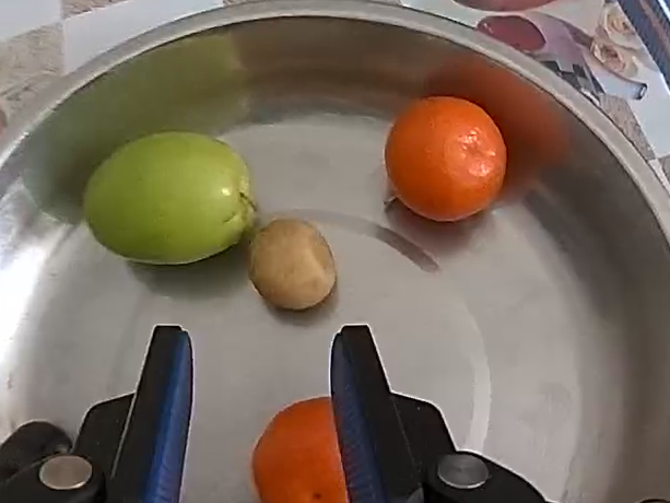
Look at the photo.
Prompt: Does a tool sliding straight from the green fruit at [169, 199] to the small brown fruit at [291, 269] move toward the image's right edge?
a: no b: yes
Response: b

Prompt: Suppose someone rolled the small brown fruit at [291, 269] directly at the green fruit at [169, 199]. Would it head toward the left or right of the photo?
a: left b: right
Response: a

